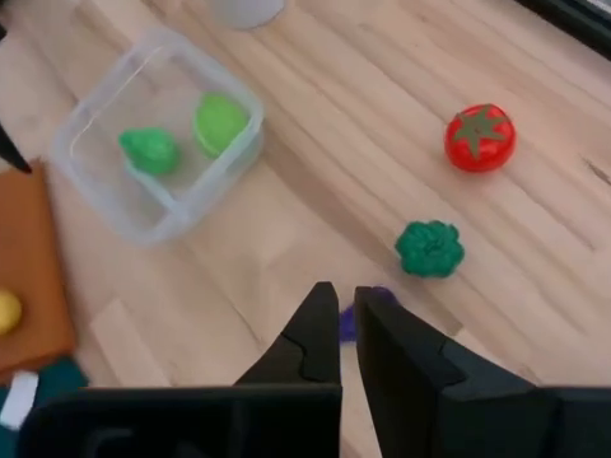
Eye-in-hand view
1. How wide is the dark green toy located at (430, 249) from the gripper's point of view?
0.048 meters
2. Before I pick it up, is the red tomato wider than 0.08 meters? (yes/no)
no
